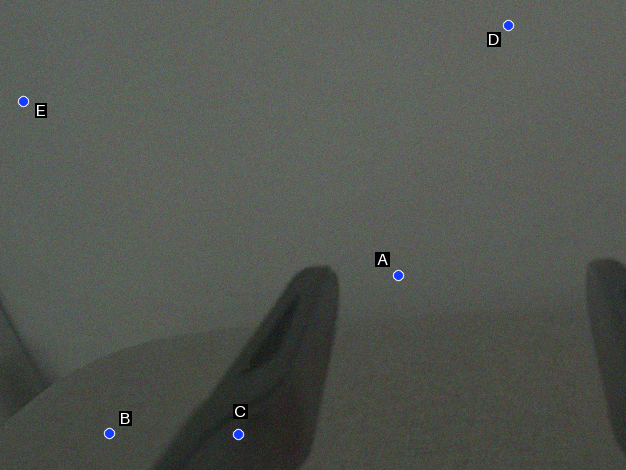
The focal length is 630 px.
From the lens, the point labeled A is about 24 inches away.
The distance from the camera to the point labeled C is 3 inches.
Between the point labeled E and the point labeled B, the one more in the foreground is the point labeled B.
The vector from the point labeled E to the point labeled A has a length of 15 inches.
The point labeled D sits 19 inches from the camera.
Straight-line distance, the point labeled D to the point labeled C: 19 inches.
